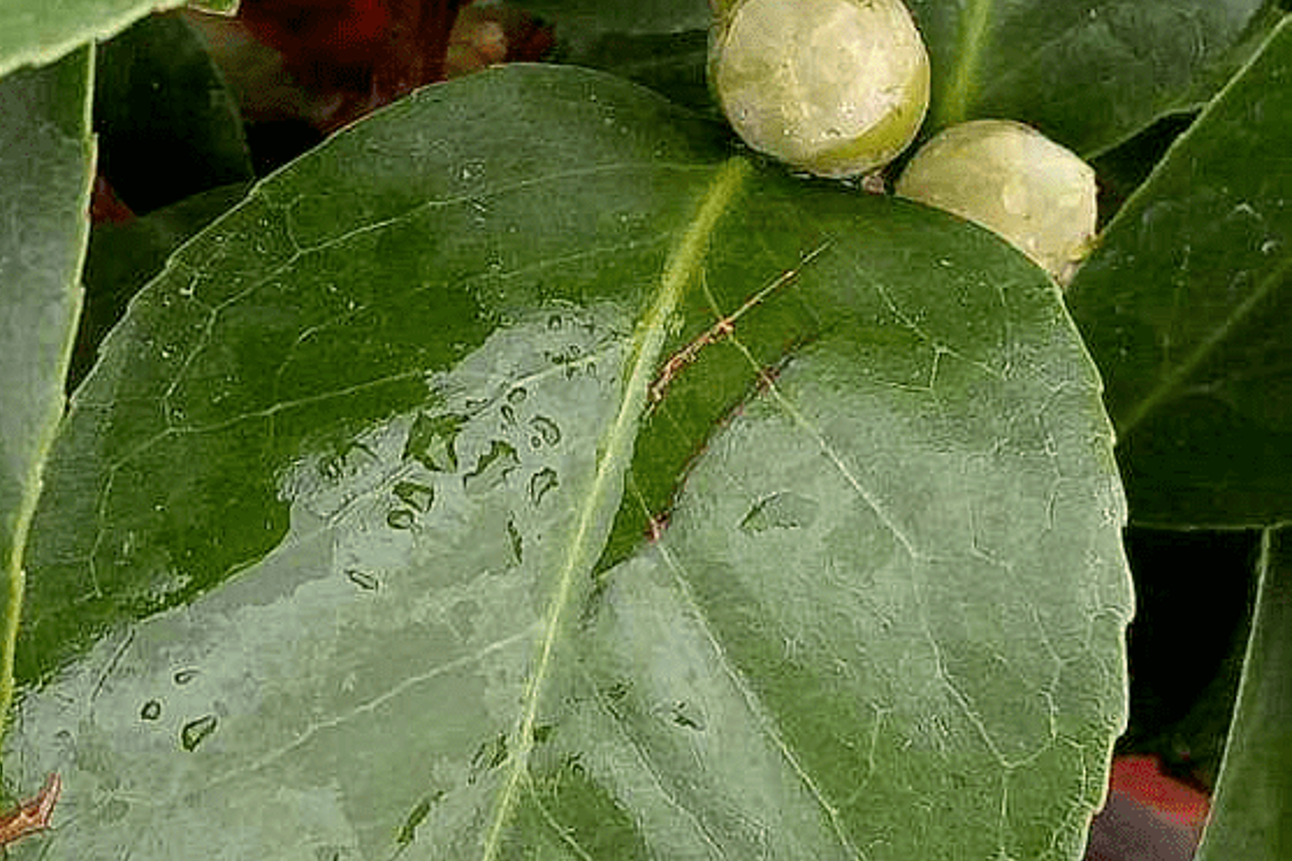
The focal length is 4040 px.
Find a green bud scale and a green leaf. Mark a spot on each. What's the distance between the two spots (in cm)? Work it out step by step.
Green bud scale: pixel (822, 73), depth ≈ 20.9 cm
Green leaf: pixel (574, 627), depth ≈ 20.1 cm
Gap across the image ≈ 3.1 cm
Depth gap = 20.9 − 20.1 = 0.8 cm
Straight-line distance = √(gap across the image² + depth gap²) = √(3.1² + 0.8²) = 3.2 cm
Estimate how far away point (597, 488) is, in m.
0.204
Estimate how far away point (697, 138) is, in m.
0.220
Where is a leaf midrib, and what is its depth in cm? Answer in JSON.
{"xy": [588, 532], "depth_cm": 20.3}
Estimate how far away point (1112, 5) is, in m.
0.245
